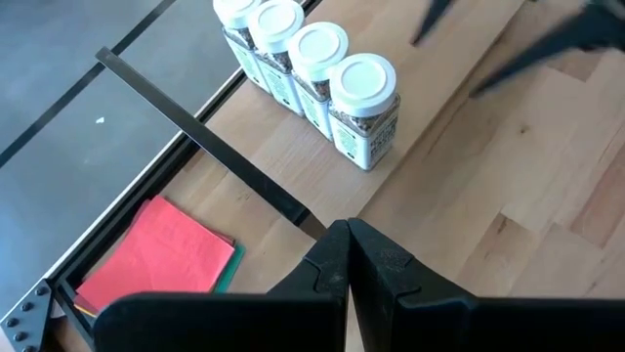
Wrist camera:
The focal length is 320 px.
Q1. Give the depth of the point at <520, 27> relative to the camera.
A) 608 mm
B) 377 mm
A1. B

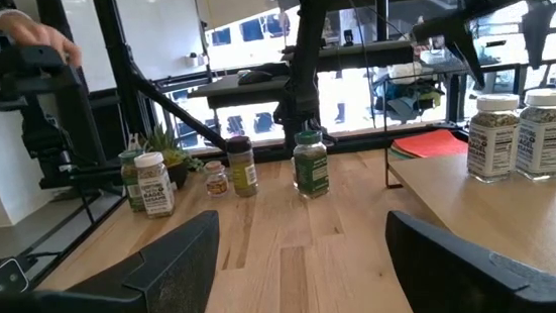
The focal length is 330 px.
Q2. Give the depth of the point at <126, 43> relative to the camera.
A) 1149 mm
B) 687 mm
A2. B

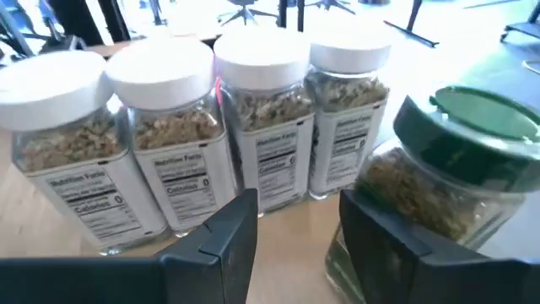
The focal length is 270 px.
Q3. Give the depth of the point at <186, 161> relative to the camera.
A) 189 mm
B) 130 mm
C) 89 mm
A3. B

